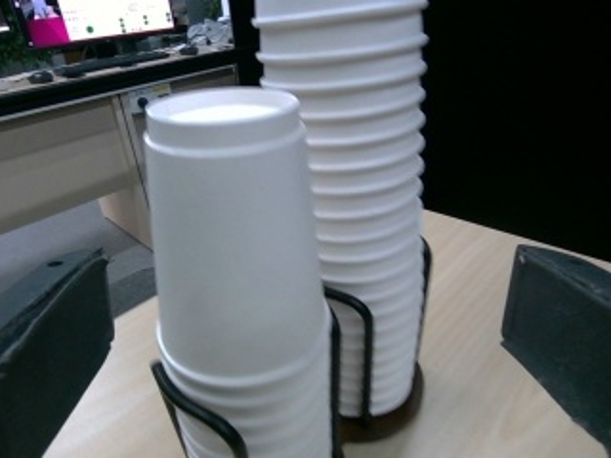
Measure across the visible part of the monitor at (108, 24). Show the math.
Physical size: about 62.1 cm
Edges: (20, 24), (174, 24)
Size in pixels = 174 - 20 = 154 px
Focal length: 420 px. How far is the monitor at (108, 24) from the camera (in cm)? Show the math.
Distance from the camera = focal length * physical size / size in pixels = 420 * 62.1 / 154 = 169.4 cm
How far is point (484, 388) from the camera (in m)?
0.323
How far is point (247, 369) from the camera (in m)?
0.175
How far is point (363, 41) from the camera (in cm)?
19.2
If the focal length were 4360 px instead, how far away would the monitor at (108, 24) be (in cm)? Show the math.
Distance from the camera = focal length * physical size / size in pixels = 4360 * 62.1 / 154 = 1758.2 cm
